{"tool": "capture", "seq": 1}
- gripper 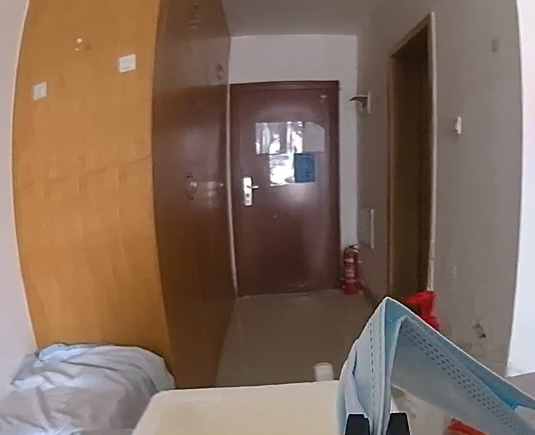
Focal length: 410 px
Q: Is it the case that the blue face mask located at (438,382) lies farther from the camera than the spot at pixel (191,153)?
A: no
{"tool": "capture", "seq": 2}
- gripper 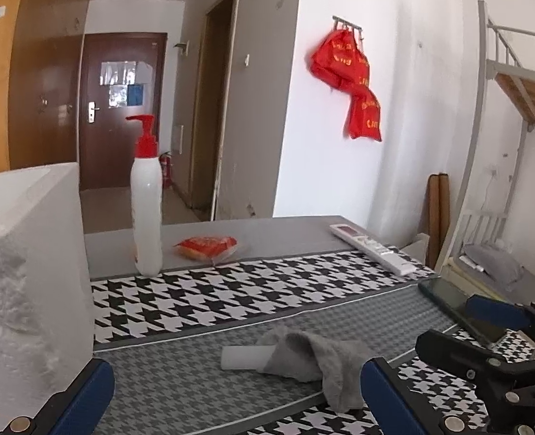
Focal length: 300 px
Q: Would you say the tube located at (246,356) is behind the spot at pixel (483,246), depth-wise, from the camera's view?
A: no
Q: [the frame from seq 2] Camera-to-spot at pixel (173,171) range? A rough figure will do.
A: roughly 3.5 metres
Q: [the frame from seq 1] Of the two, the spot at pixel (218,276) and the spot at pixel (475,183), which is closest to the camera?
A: the spot at pixel (475,183)
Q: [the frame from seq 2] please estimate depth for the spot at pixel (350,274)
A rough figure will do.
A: roughly 0.4 metres
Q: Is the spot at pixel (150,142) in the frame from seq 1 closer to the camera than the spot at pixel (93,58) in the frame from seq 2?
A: yes
